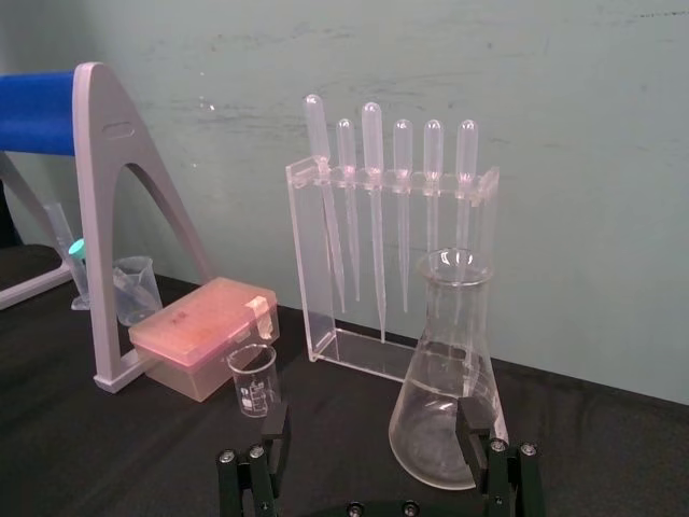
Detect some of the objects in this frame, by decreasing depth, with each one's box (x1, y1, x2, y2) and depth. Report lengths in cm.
clear plastic beaker: [113, 256, 163, 326], 47.9 cm
plastic graduated cylinder: [286, 157, 500, 381], 43.3 cm
tube with teal cap: [68, 238, 89, 310], 43.1 cm
pink plastic box: [129, 278, 279, 402], 36.5 cm
clear plastic beaker: [227, 344, 281, 418], 36.4 cm
white and blue stand: [0, 62, 213, 393], 33.1 cm
plastic transfer pipette: [337, 118, 360, 302], 33.0 cm
plastic transfer pipette: [304, 95, 346, 312], 31.7 cm
plastic transfer pipette: [362, 102, 386, 343], 30.5 cm
plastic transfer pipette: [393, 120, 412, 312], 29.9 cm
plastic transfer pipette: [423, 120, 444, 252], 29.9 cm
plastic transfer pipette: [455, 120, 478, 249], 28.0 cm
glass conical flask: [389, 249, 507, 490], 27.2 cm

